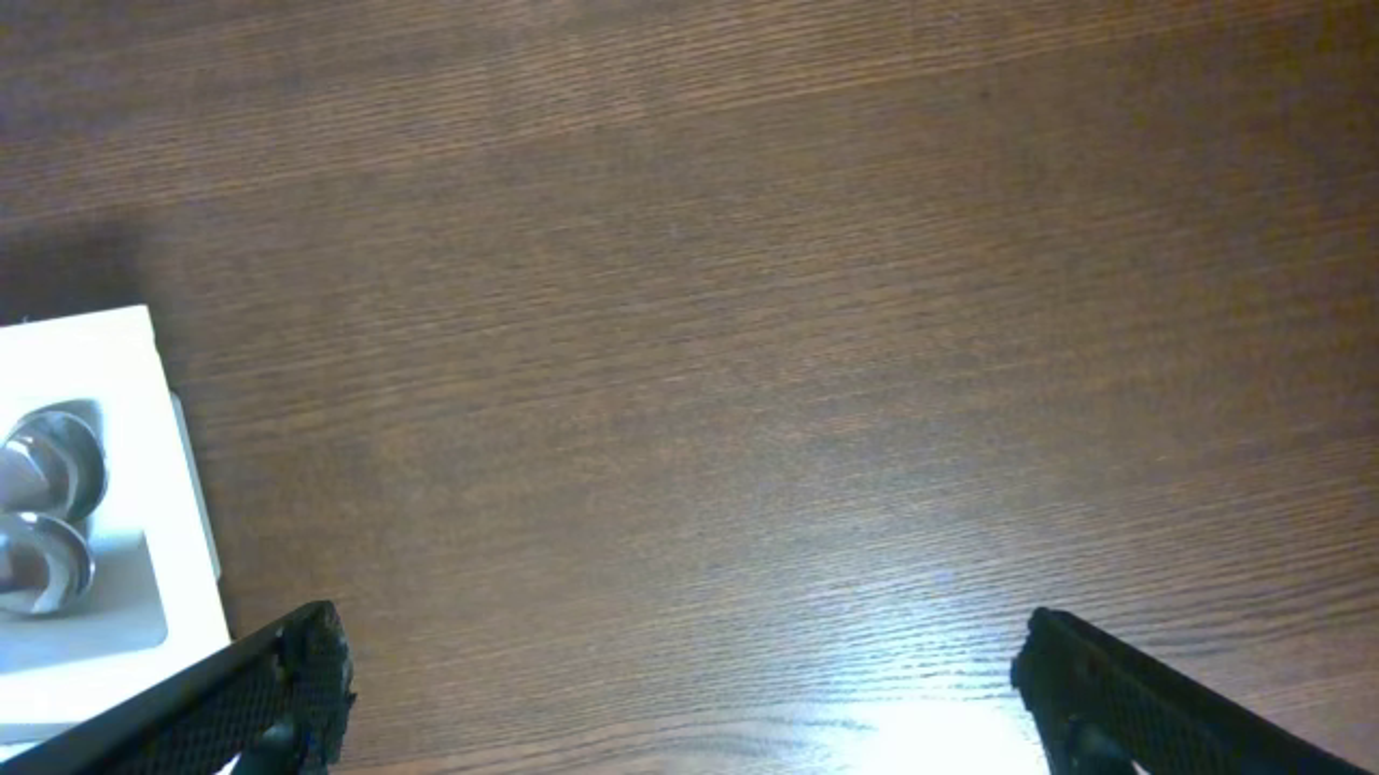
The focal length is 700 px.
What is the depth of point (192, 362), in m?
0.28
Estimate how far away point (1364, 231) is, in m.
0.30
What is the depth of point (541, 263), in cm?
28.8
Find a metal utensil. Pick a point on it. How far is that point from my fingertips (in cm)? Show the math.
Where the fingertips would meet: pixel (681, 641), depth ~ 9.5 cm
Metal utensil: pixel (46, 552), depth ~ 24.9 cm
Ahead = object depth - fingertip depth = 24.9 - 9.5 = 15.4 cm
Right of the fingertips ~ -22.9 cm
Down from the fingertips ~ 2.5 cm
Straight-line distance = sqrt(ahead**2 + right**2 + down**2) = sqrt(15.4**2 + (-22.9)**2 + 2.5**2) = 27.7 cm
